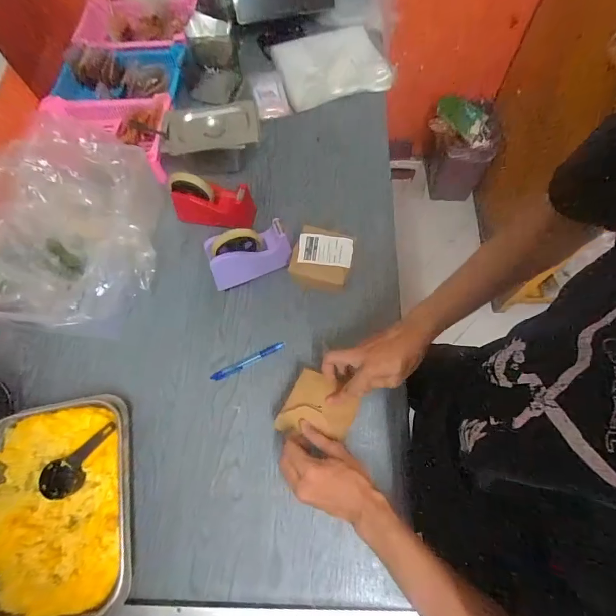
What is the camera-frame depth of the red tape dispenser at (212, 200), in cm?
70.8
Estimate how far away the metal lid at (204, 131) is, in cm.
72.3
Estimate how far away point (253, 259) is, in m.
0.625
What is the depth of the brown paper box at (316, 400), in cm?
53.7
